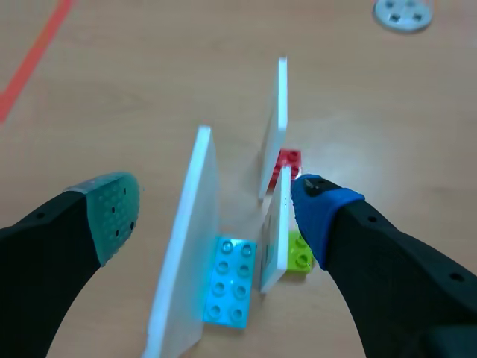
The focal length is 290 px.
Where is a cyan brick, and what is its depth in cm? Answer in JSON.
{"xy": [231, 288], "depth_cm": 23.0}
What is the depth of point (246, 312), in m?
0.224
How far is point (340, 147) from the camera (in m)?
0.319
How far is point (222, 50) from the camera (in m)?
0.383
